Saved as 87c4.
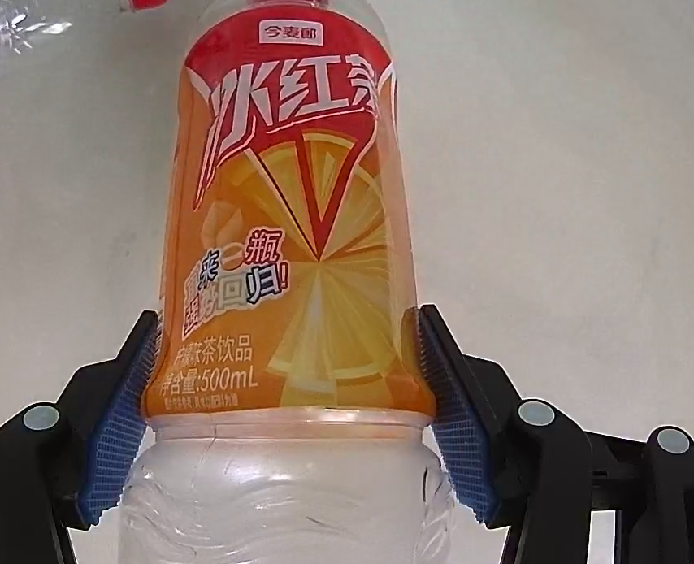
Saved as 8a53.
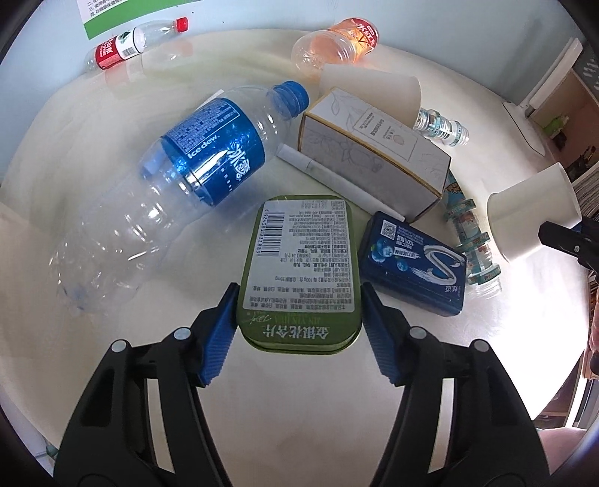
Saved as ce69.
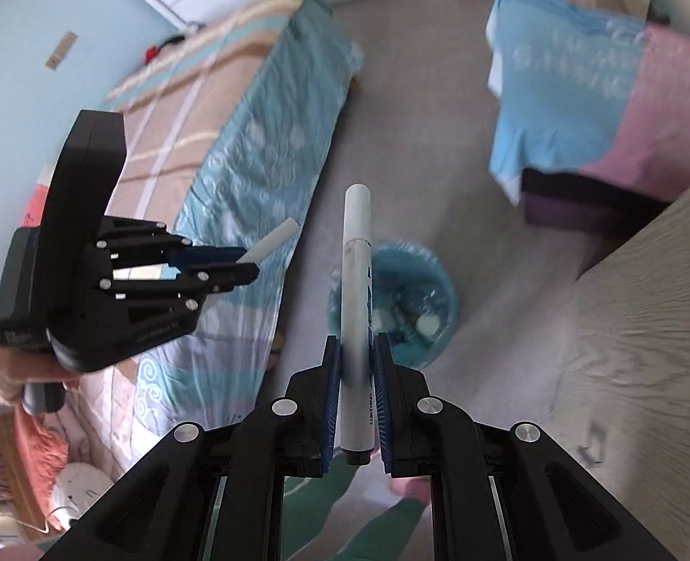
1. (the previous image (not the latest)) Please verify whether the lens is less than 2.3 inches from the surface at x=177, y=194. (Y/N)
N
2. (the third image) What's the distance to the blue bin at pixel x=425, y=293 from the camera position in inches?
Approx. 27.1 inches
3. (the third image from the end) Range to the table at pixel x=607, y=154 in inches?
Approx. 7.4 inches
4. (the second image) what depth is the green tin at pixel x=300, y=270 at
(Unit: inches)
Approx. 3.9 inches
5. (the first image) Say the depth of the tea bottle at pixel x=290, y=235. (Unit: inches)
Approx. 3.8 inches
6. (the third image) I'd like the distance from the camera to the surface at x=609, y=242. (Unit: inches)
Approx. 24.1 inches
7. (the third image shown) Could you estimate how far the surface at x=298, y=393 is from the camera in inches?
Approx. 3.5 inches
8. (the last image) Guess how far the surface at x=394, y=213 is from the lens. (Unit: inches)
Approx. 34.8 inches
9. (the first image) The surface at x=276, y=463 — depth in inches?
Approx. 3.3 inches
